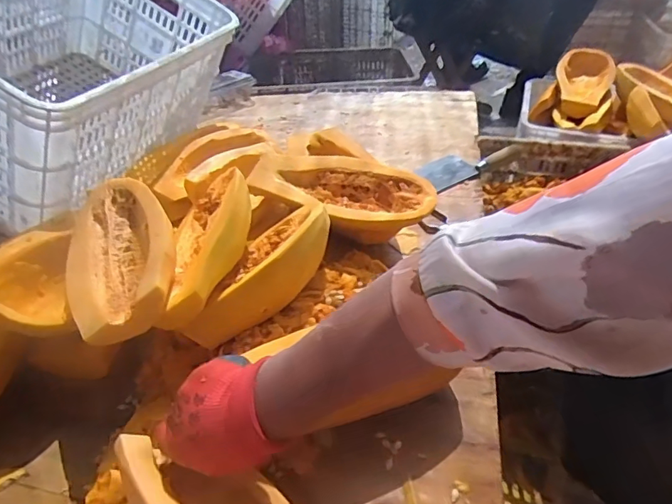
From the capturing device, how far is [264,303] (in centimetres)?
53.3

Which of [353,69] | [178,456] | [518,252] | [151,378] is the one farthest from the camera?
[353,69]

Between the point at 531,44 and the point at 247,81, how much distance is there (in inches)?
41.11

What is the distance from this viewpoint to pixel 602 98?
110.4 cm

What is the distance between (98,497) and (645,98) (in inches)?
45.72

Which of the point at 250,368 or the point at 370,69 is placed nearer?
the point at 250,368

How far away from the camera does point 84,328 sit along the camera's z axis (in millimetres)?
446

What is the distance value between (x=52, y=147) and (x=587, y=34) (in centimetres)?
219.7

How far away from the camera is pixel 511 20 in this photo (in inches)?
59.54

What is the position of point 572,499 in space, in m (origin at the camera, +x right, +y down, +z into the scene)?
(0.344, 0.360, 0.704)

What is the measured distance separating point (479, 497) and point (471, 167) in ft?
2.03

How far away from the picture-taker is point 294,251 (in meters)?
0.54

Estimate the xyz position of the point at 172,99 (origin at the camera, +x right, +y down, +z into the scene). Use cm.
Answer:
(-29.2, -27.2, 86.6)

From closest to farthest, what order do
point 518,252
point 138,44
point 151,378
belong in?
point 518,252 → point 151,378 → point 138,44

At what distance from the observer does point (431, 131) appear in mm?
1062

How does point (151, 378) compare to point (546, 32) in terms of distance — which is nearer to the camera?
point (151, 378)

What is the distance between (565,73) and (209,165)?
955 mm

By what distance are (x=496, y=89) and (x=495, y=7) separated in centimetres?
49.3

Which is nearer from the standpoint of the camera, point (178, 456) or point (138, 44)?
point (178, 456)

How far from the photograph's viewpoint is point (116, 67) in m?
1.08

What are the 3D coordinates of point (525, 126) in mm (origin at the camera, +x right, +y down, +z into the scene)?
(427, -283, 1097)

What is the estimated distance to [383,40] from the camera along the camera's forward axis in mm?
2022

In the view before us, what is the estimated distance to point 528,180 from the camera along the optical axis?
1069 mm
